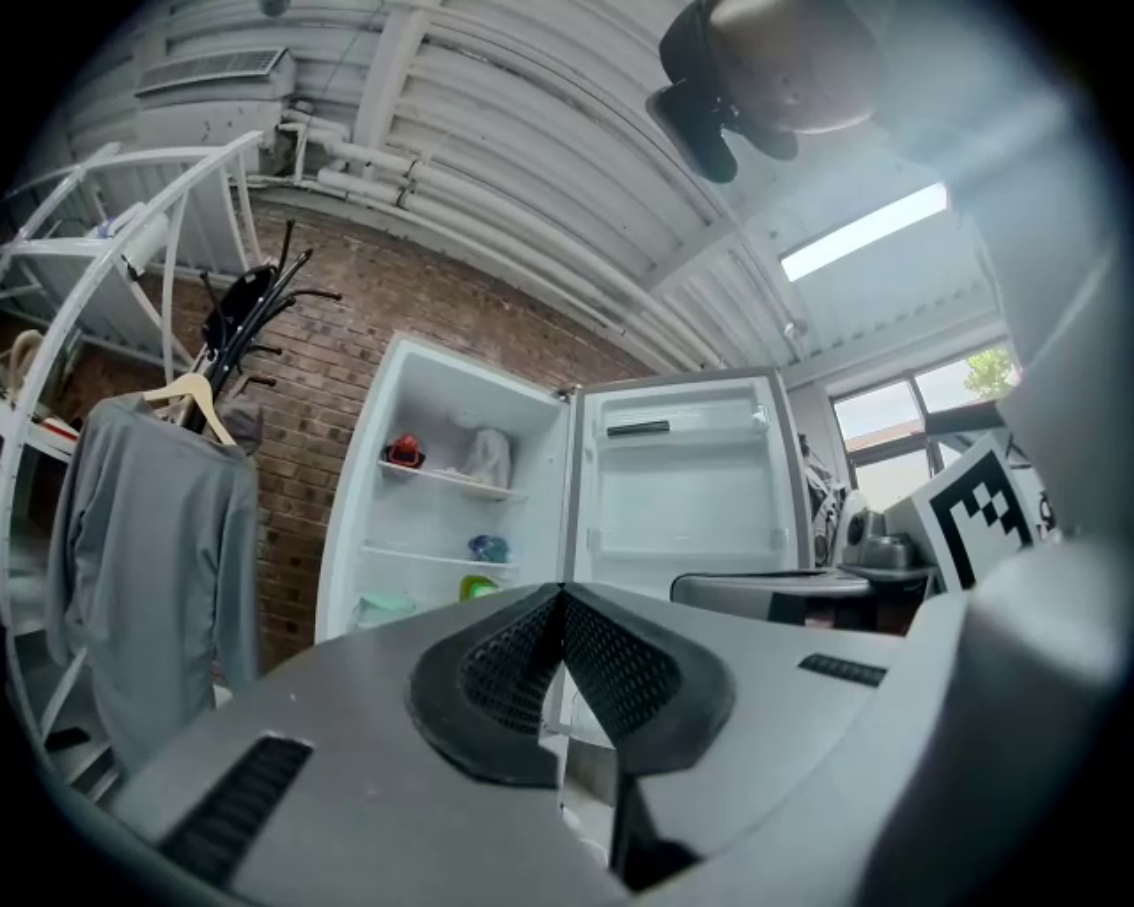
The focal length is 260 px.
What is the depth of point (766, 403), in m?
0.468
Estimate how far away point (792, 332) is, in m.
1.509
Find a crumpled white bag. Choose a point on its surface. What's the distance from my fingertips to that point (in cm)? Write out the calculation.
Where the fingertips would meet: pixel (581, 572), depth ~ 11.0 cm
Crumpled white bag: pixel (488, 456), depth ~ 83.0 cm
Forward = object depth - fingertip depth = 83.0 - 11.0 = 72.0 cm
Right of the fingertips ~ -24.6 cm
Down from the fingertips ~ -3.4 cm
Total distance = sqrt(forward**2 + right**2 + down**2) = sqrt(72.0**2 + (-24.6)**2 + (-3.4)**2) = 76.2 cm
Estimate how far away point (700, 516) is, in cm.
45.8
